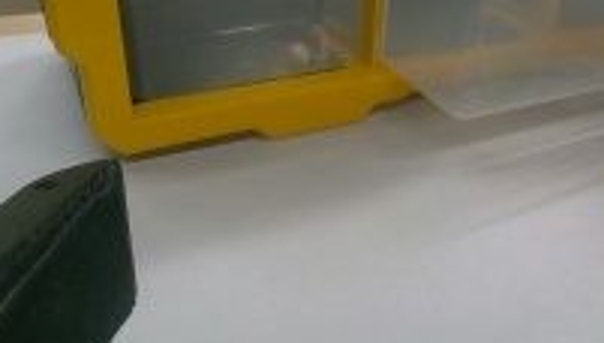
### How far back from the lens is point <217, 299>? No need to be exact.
9in

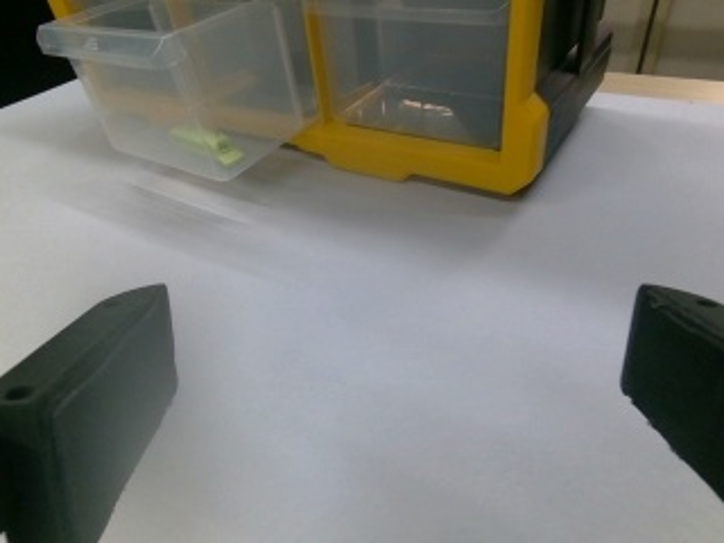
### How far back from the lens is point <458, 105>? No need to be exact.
10in

